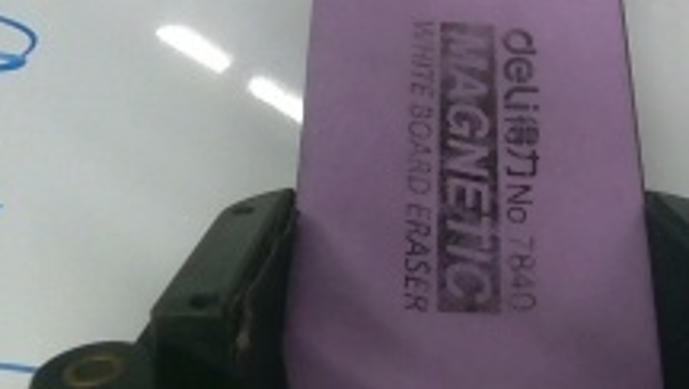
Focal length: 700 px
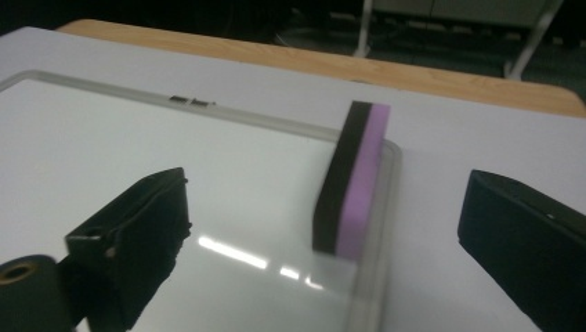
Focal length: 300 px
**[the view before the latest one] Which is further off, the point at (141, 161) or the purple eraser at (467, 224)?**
point at (141, 161)

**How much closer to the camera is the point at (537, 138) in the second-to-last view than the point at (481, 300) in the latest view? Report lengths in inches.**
3.4

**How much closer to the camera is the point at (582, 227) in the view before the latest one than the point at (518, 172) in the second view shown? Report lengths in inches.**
6.3

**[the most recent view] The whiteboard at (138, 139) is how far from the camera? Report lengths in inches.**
10.8

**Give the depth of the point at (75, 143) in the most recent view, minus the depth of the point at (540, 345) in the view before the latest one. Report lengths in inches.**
7.6

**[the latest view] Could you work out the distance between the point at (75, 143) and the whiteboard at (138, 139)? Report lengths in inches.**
2.3

